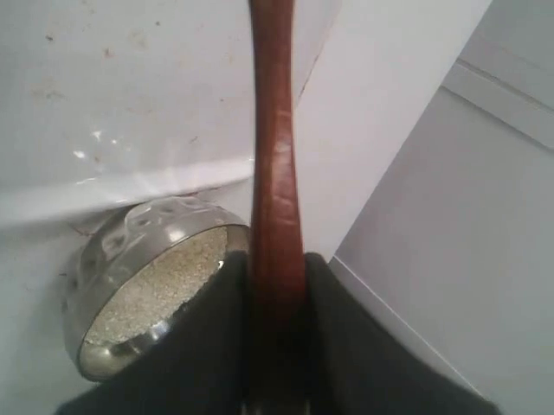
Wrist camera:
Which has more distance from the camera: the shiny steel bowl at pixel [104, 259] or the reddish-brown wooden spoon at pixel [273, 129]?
The shiny steel bowl.
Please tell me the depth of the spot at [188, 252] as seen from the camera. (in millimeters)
319 mm.
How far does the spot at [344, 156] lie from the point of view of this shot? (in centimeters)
50.1 cm.
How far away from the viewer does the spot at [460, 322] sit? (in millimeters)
897 mm.
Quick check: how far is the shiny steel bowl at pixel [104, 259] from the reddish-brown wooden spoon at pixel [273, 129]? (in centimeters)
21.1 cm.
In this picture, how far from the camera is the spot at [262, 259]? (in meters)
0.098 m.
